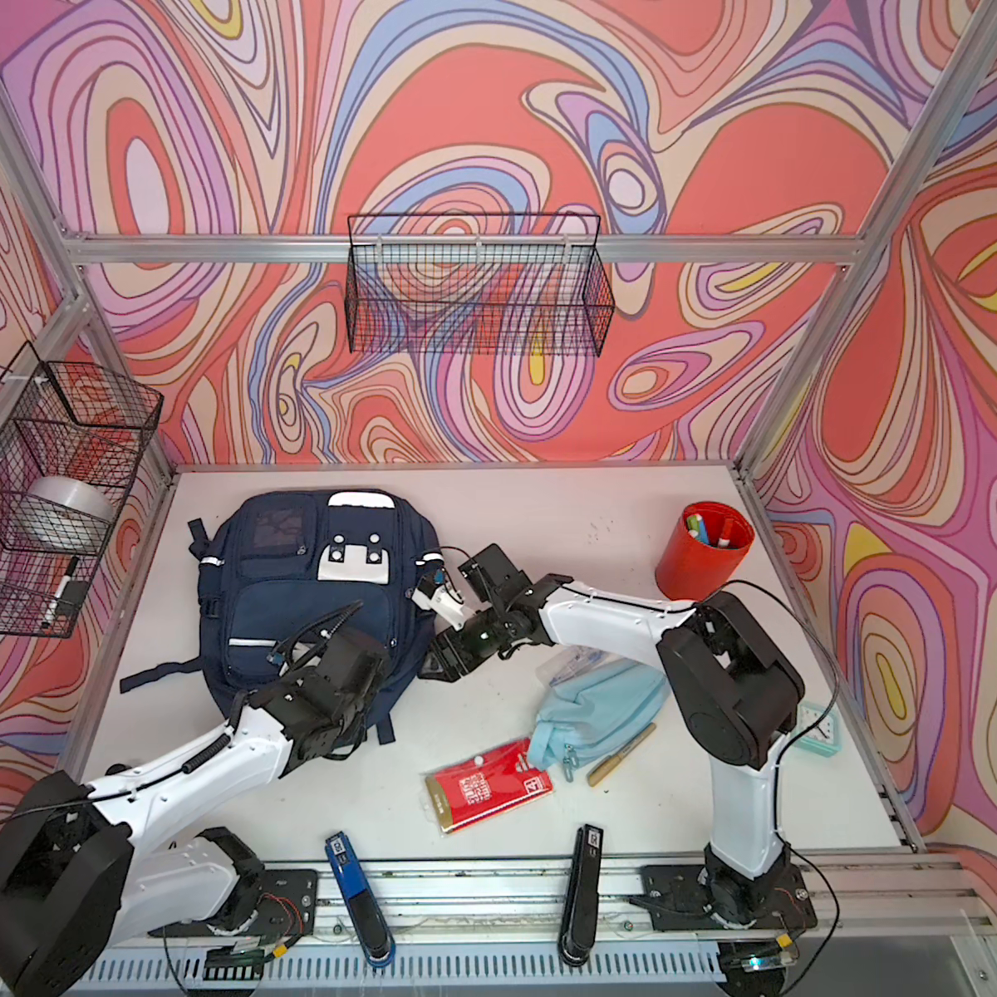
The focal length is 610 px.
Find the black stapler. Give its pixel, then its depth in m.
(583, 874), 0.744 m
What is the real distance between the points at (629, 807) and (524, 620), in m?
0.330
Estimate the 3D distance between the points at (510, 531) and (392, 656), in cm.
36.1
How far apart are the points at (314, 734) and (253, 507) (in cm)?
53.4
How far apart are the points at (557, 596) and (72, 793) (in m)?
0.491
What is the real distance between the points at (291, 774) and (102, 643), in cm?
59.2
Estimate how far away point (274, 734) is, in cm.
57.5
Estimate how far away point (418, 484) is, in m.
1.275
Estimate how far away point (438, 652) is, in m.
0.836
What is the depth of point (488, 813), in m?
0.817
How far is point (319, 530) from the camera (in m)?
1.016
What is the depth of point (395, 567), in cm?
96.9
